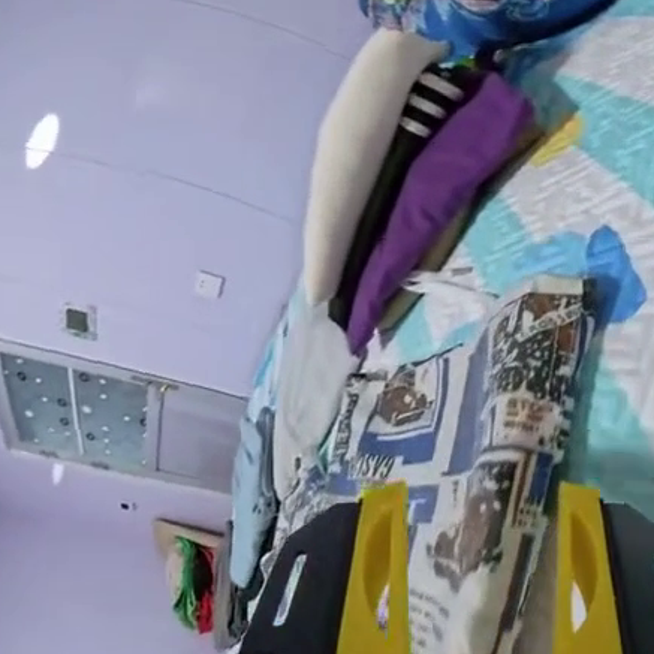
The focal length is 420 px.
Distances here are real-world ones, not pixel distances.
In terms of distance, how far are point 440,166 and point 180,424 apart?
208.2 centimetres

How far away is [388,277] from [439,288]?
0.217ft

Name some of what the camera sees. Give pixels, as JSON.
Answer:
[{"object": "shirt", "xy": [466, 433]}]

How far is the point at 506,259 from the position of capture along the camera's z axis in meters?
0.359

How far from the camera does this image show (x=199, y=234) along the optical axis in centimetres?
162.9

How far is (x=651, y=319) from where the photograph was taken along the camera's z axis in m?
0.194

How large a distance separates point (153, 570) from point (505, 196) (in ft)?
10.421

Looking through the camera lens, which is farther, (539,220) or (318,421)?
(318,421)

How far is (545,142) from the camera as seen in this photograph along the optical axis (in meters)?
0.375

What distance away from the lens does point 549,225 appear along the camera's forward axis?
0.320 m

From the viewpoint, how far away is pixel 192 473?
2449 millimetres

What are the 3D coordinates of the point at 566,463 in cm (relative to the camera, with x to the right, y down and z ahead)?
(13.7, 7.3, 20.8)

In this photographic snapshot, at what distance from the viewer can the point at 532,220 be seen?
1.133 feet

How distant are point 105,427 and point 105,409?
13.8cm

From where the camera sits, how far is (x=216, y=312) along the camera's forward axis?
1.813 meters

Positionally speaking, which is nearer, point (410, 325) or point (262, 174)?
point (410, 325)

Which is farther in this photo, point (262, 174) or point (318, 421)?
point (262, 174)

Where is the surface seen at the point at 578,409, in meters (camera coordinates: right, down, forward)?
(0.146, 0.042, 0.217)
